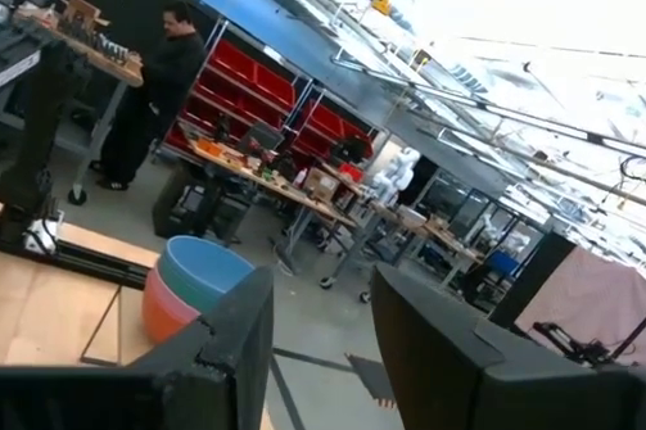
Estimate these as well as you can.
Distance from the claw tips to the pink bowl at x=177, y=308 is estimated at forty-two centimetres.
